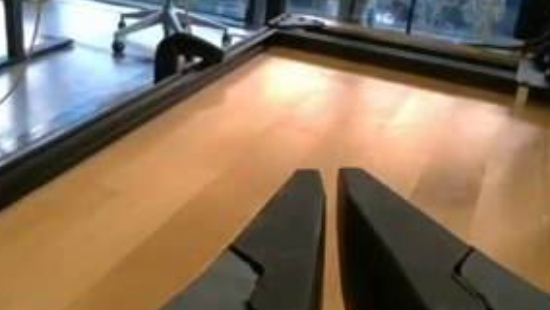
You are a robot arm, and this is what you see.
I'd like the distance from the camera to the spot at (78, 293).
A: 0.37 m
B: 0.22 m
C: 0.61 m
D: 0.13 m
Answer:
A
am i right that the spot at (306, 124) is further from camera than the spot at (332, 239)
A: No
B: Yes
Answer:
B
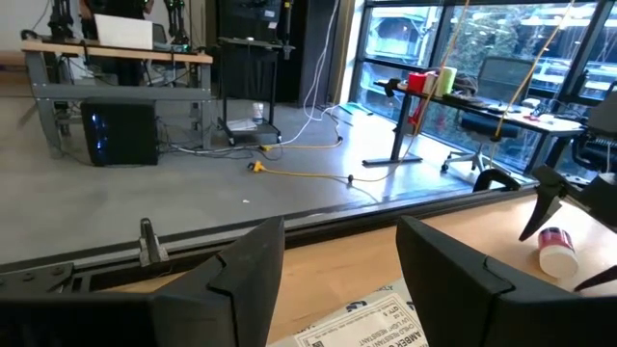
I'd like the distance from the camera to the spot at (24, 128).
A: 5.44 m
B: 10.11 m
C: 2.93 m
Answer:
C
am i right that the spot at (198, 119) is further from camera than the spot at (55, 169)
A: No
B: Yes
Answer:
B
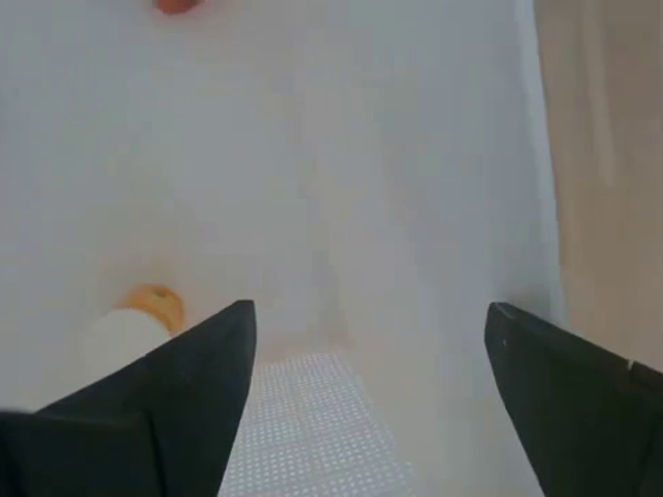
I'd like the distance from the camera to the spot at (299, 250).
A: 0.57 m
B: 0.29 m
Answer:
B
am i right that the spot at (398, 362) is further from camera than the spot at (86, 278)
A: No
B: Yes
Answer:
B
